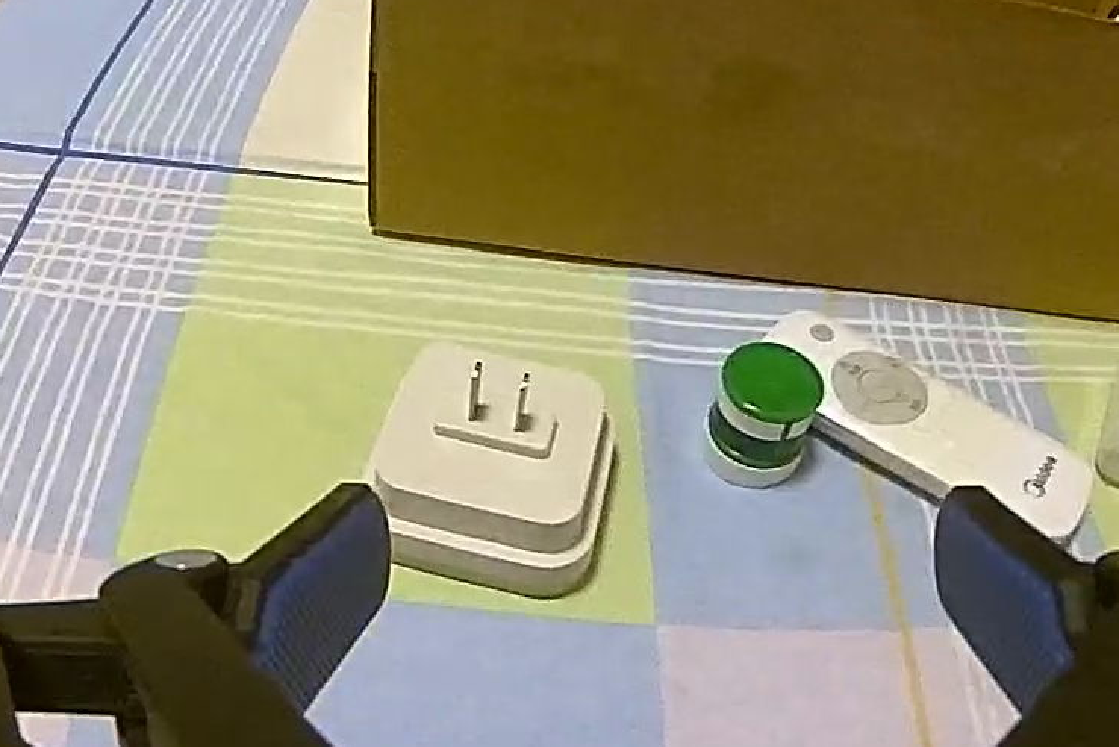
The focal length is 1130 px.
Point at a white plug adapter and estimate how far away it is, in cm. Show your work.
Pixel: (488, 465)
Edges: (376, 443), (605, 495)
Apparent size = sqrt((605 - 376)**2 + (495 - 443)**2) = 235 px
Physical size ~ 6.1 cm
Distance = focal length * physical size / apparent size = 1130 * 6.1 / 235 = 29.3 cm
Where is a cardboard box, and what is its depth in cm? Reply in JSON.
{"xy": [741, 6], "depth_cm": 32.1}
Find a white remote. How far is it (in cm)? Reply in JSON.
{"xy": [901, 417], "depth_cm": 34.2}
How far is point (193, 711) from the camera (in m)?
0.072
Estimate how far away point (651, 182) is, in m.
0.367
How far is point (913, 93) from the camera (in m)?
0.342
